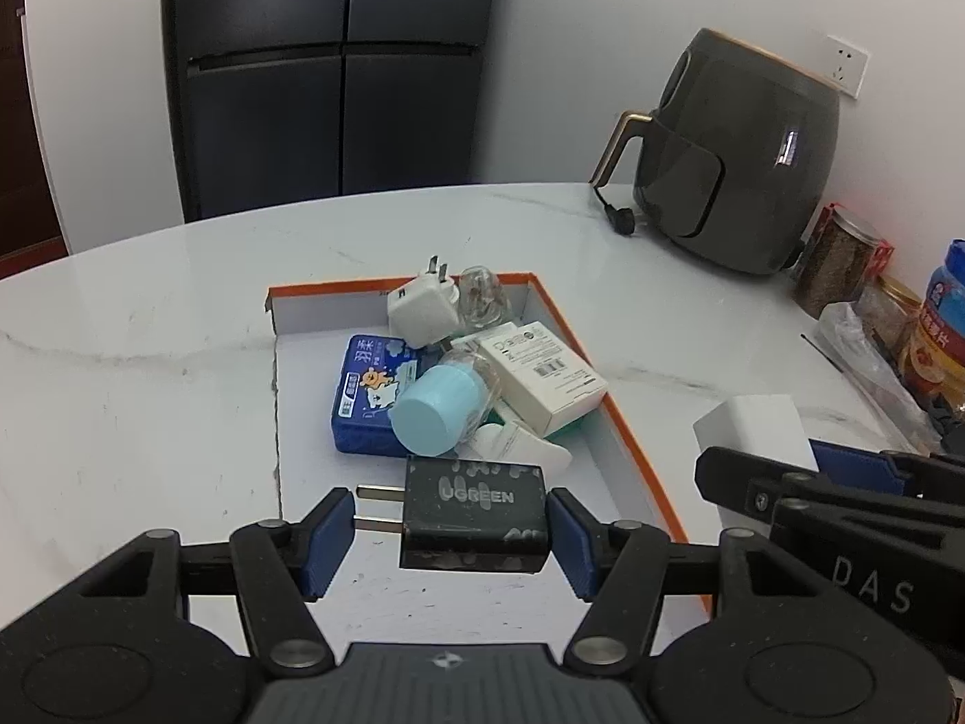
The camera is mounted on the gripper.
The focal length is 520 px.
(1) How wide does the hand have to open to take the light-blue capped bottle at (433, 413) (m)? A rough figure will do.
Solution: Approx. 0.05 metres.
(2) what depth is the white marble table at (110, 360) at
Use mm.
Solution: Approx. 379 millimetres.
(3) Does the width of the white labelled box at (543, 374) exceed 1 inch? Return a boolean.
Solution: True
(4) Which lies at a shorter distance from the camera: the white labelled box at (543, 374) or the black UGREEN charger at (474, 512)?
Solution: The black UGREEN charger.
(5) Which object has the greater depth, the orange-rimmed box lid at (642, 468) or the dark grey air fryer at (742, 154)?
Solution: The dark grey air fryer.
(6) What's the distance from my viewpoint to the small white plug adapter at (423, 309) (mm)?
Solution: Approx. 349 millimetres.
